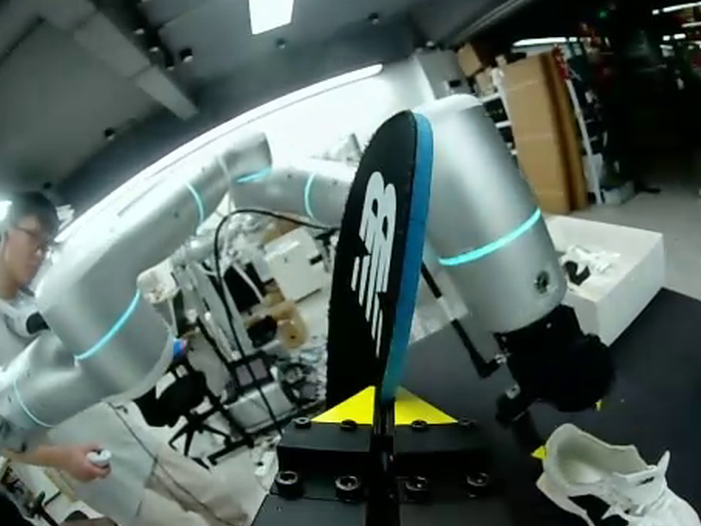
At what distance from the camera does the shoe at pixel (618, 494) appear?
0.214 meters.
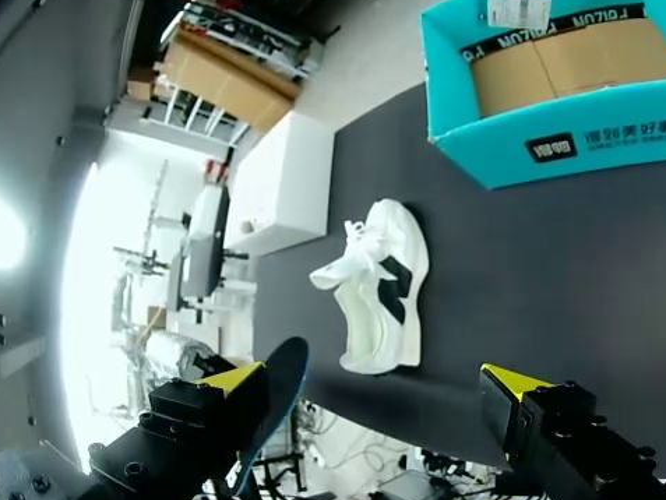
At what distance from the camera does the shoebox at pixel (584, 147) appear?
0.227 meters.
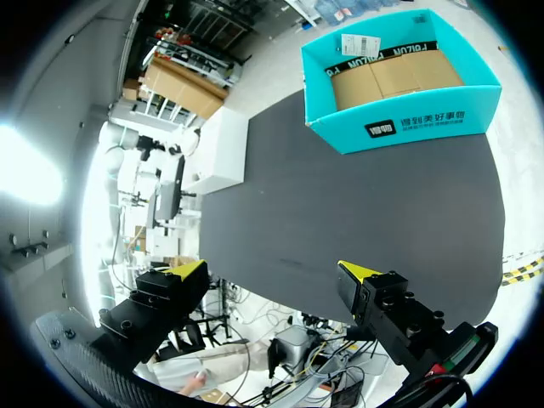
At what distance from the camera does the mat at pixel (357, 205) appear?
0.371 meters.
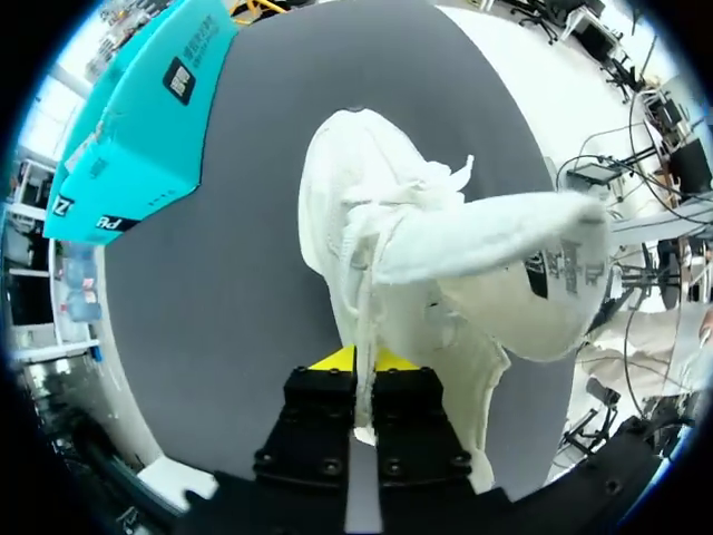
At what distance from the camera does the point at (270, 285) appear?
0.205 meters.
